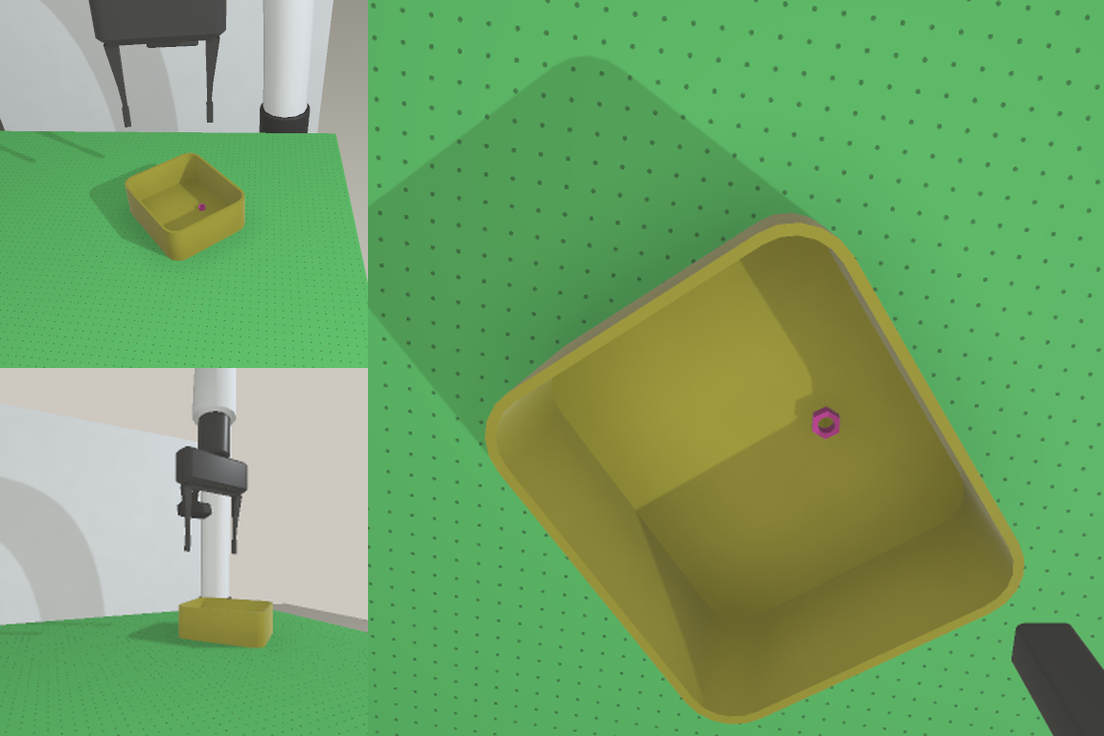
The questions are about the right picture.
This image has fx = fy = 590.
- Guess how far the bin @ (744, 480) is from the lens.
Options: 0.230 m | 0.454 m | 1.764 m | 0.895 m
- 0.230 m
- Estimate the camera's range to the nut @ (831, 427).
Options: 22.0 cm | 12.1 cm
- 22.0 cm
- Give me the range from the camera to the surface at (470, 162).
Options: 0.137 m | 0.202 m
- 0.202 m
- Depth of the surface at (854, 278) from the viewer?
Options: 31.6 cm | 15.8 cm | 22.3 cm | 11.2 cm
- 15.8 cm
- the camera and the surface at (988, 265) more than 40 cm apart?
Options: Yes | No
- No
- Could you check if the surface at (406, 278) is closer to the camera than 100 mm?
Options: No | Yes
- No
